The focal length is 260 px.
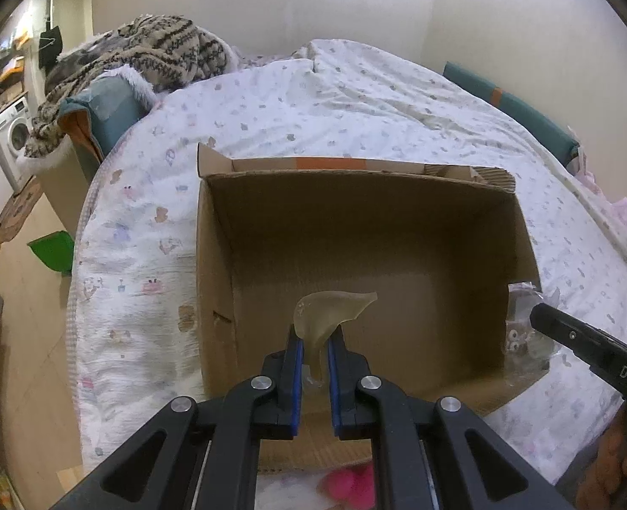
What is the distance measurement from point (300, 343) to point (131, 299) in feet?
0.741

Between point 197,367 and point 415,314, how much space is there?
0.727 feet

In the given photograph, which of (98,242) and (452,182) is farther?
(98,242)

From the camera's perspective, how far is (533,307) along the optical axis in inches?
5.22

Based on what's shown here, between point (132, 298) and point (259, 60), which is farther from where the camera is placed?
point (259, 60)

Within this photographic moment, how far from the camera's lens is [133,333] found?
209 millimetres

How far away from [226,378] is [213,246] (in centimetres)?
9.1

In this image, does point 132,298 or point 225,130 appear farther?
point 225,130

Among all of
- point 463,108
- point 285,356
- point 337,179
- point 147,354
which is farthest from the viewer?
point 463,108

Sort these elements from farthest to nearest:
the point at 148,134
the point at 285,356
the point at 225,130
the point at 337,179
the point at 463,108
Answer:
the point at 463,108, the point at 225,130, the point at 148,134, the point at 337,179, the point at 285,356

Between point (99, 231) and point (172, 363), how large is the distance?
19.1 cm

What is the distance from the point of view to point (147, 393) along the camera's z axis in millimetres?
185

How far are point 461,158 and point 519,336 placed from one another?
574mm

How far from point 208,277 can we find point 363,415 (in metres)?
0.119

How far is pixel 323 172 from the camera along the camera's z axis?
164 millimetres

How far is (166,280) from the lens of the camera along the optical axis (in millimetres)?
252

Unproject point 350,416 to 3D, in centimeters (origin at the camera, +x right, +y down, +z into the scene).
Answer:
(1.1, 4.7, 6.6)

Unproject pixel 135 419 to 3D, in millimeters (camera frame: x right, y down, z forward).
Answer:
(-158, 144, 157)

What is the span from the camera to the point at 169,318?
0.230 metres

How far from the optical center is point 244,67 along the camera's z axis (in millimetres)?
784

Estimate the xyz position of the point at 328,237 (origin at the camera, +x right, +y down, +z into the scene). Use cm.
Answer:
(1.5, -1.7, 26.2)

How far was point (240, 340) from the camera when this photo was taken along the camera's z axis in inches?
8.58

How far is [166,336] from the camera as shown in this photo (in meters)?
0.221
